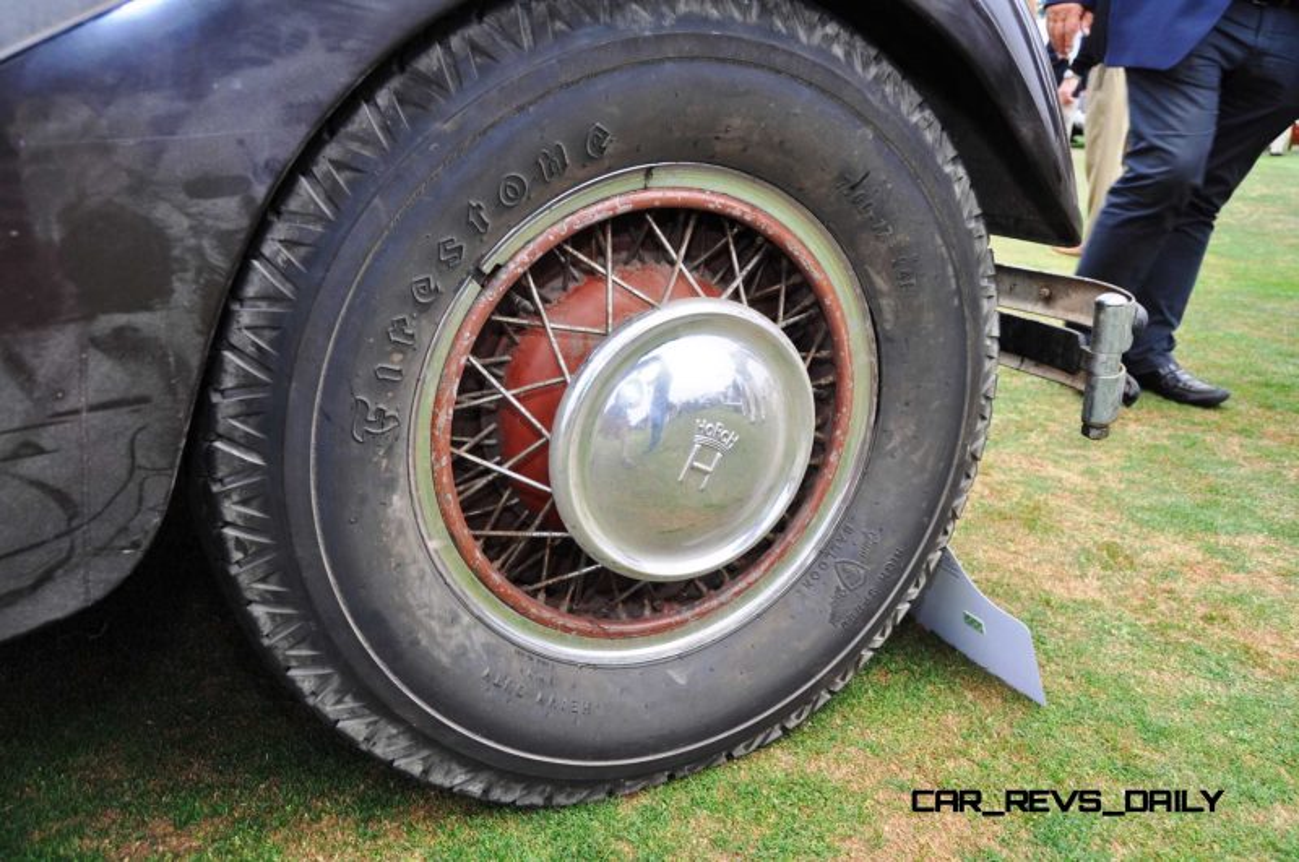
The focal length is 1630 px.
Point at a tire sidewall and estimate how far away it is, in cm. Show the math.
Location: (416, 294)
Endpoints: (403, 716), (832, 67)
Span in the image = √((832 - 403)² + (716 - 67)²) = 778 px
True span ≈ 73.1 cm
Depth = focal length · true span / span in the image = 1630 · 73.1 / 778 = 153.2 cm
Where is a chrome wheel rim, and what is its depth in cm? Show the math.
Location: (528, 317)
Endpoints: (499, 629), (776, 190)
Span in the image = √((776 - 499)² + (629 - 190)²) = 519 px
True span ≈ 50.7 cm
Depth = focal length · true span / span in the image = 1630 · 50.7 / 519 = 159.2 cm
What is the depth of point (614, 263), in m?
1.593
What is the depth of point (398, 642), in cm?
150.5
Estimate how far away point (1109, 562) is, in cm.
208.5
